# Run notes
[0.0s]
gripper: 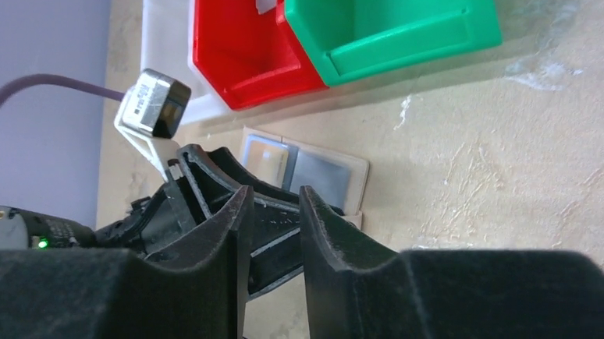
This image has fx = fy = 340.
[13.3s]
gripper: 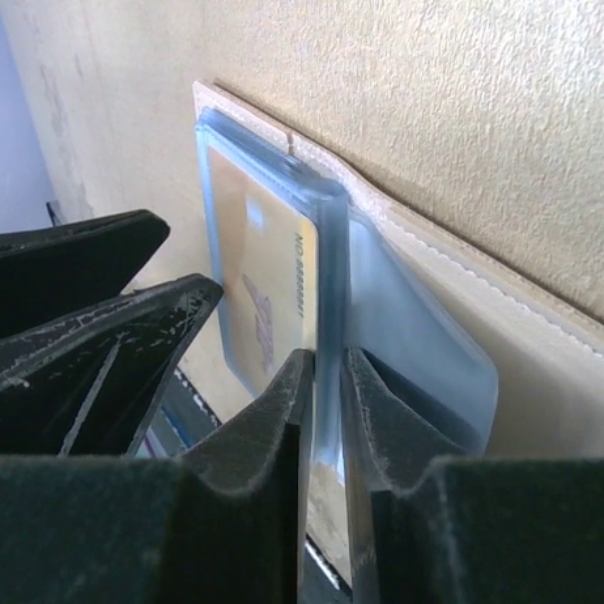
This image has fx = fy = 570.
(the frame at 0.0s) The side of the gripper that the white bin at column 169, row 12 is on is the left.
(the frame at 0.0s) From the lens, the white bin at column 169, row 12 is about 0.42 meters away.
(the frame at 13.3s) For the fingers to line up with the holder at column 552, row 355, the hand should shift 0.04 meters right.
